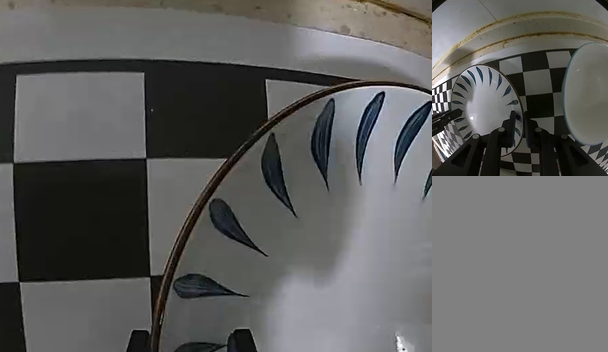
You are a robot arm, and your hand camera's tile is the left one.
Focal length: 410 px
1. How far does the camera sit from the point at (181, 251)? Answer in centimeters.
Maybe 11.2 centimeters.
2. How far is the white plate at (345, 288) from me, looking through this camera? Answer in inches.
Depth: 5.4 inches.
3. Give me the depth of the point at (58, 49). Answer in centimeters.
The point at (58, 49) sits about 12.6 centimeters away.
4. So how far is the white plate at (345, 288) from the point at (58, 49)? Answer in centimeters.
The distance is about 12.9 centimeters.
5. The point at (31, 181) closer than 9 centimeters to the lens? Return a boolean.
false
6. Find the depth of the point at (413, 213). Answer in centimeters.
Depth: 14.6 centimeters.
